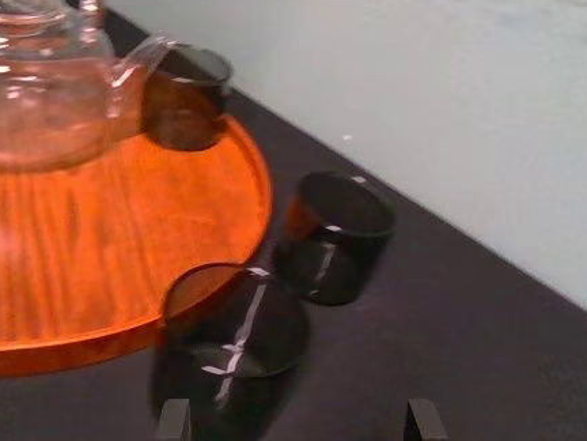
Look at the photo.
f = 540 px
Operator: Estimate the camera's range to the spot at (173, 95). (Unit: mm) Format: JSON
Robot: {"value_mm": 397}
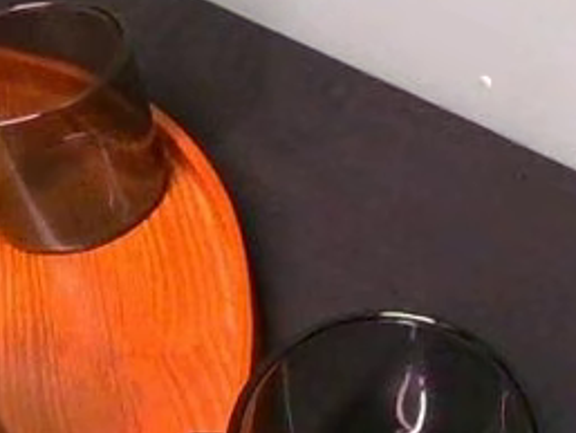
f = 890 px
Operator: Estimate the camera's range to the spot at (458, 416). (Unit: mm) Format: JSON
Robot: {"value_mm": 221}
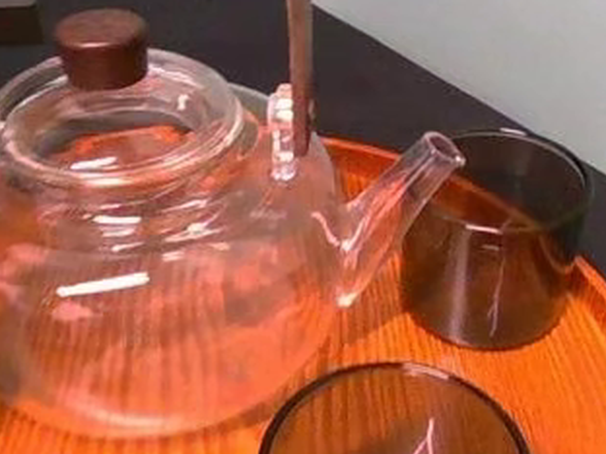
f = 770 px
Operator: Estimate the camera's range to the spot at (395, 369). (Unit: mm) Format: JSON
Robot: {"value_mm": 202}
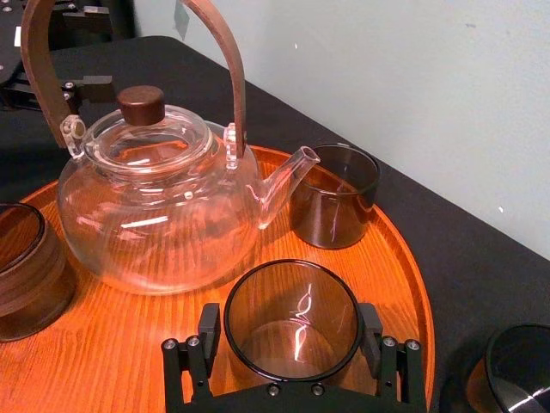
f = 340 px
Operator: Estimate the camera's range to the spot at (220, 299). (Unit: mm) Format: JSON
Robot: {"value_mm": 236}
